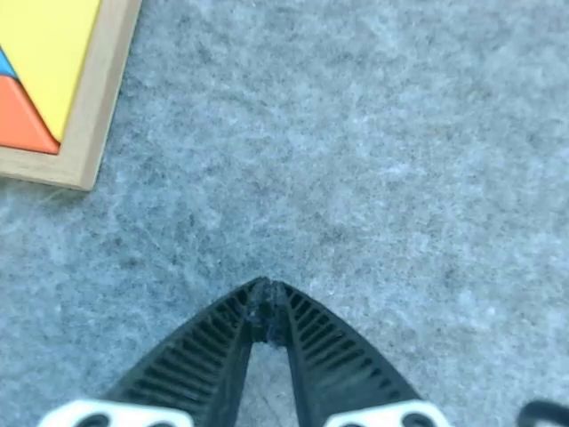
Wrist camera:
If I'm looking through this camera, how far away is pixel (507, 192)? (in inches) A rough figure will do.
I'd estimate 5 inches.
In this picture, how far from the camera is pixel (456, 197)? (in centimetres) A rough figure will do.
Roughly 14 centimetres.
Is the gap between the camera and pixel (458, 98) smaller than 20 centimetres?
yes
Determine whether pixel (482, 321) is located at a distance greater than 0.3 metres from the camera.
no
